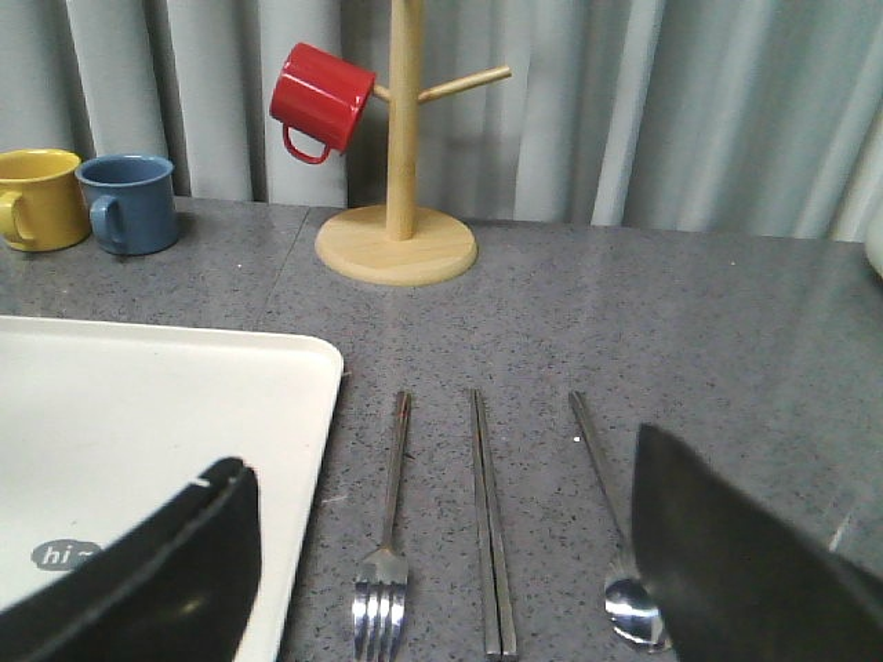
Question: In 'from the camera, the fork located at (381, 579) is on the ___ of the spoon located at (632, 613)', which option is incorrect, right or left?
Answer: Right

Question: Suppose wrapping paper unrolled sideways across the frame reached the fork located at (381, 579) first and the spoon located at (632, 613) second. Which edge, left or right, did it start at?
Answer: Left

